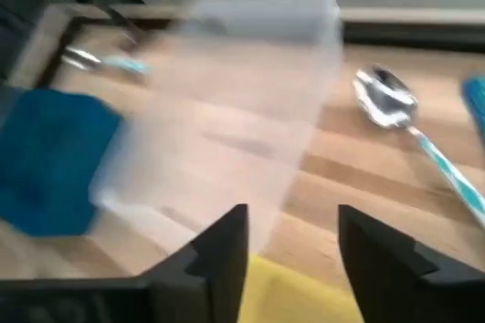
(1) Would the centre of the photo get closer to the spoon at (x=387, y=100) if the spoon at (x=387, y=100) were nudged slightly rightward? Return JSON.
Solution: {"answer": "no"}
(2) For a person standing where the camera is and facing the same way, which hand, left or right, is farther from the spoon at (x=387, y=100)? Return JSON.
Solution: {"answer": "left"}
